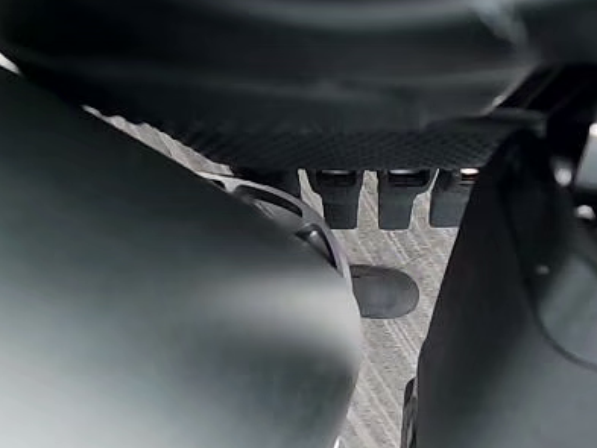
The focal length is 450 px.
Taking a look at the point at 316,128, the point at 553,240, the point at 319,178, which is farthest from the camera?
the point at 319,178

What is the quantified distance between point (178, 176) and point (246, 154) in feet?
0.052

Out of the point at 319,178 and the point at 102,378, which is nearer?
the point at 102,378

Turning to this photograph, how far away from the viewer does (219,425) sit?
0.203 feet

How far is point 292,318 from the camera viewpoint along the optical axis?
78 mm

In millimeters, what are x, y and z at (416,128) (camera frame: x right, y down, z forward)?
(17, -14, 66)

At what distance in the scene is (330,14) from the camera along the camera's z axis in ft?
0.157

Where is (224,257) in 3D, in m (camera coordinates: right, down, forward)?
(-0.011, 0.005, 0.072)

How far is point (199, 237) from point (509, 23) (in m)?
0.048

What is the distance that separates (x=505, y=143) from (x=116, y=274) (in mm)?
53

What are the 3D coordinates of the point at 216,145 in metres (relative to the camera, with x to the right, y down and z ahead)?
(-0.014, -0.013, 0.083)

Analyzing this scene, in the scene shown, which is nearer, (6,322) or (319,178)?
(6,322)

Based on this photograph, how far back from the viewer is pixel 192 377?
2.39 inches

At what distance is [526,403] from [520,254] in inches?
0.75

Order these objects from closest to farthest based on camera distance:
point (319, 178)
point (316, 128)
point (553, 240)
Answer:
point (553, 240)
point (316, 128)
point (319, 178)

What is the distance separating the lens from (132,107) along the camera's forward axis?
0.223 feet

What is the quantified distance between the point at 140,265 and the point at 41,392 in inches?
0.71

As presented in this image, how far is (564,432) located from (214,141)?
6.8 centimetres

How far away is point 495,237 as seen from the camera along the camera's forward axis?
5.6 cm

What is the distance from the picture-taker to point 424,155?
75mm

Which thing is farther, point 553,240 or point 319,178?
point 319,178

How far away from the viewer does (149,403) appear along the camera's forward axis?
5.6cm

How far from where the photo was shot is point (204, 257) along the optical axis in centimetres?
6.9
